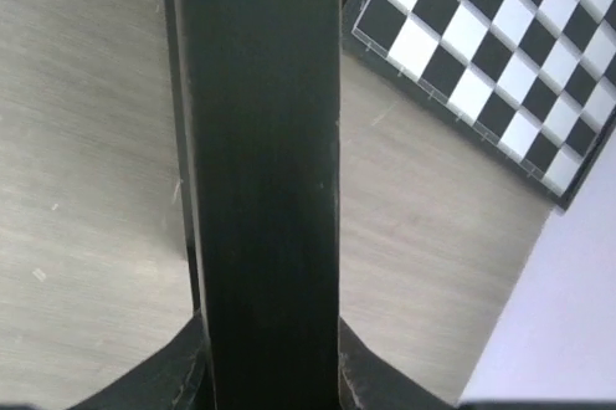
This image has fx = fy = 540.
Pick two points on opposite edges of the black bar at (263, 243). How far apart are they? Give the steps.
Actual span ≈ 2.1 cm
Edge pixels: (196, 243), (337, 243)
Span in the image = 337 - 196 = 141 px
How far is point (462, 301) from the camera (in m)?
0.55
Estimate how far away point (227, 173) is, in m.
0.08
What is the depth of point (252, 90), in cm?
7.4
